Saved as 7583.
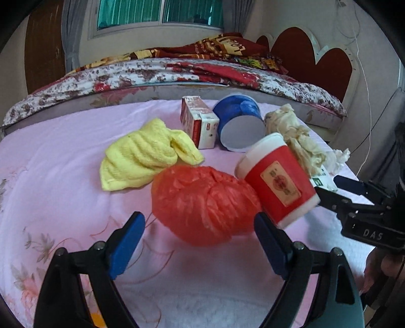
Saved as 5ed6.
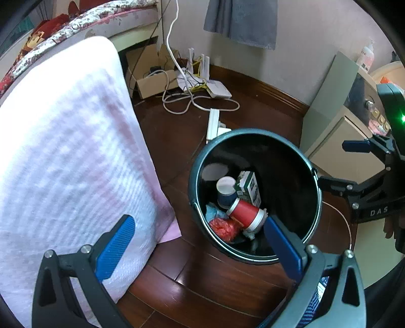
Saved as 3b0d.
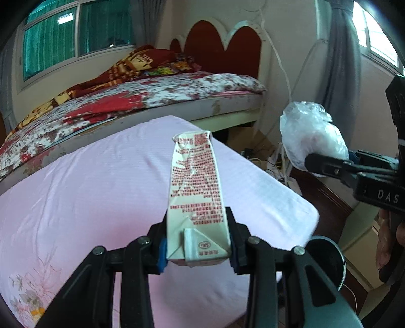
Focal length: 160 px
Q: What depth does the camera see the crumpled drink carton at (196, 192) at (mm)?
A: About 100 mm
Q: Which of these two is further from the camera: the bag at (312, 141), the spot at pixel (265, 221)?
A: The spot at pixel (265, 221)
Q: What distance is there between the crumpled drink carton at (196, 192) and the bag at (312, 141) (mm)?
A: About 113 mm
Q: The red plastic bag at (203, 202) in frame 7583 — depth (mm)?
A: About 104 mm
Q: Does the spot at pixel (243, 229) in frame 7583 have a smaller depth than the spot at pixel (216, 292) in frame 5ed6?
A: Yes
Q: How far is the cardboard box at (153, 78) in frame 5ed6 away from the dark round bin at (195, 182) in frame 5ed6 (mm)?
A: About 635 mm
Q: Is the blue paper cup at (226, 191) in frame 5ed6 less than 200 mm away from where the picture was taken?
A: No
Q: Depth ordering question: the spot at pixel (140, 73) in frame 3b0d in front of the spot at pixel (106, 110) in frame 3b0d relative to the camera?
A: No
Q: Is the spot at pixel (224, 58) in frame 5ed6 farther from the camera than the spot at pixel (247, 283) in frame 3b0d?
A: Yes
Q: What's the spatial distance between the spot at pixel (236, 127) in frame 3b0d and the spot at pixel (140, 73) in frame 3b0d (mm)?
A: About 953 mm
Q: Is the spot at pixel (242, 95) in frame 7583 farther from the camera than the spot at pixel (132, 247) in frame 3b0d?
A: Yes
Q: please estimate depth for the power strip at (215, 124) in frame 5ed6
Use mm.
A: About 528 mm
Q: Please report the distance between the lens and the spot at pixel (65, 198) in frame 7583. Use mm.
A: About 140 mm
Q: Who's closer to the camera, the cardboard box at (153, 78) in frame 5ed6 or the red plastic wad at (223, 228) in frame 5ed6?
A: The red plastic wad
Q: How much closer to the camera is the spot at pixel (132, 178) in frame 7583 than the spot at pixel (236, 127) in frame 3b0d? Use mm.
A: 861 mm
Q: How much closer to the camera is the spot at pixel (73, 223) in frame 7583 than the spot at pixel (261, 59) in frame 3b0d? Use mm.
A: 630 mm
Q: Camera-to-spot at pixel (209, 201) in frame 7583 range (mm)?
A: About 106 mm
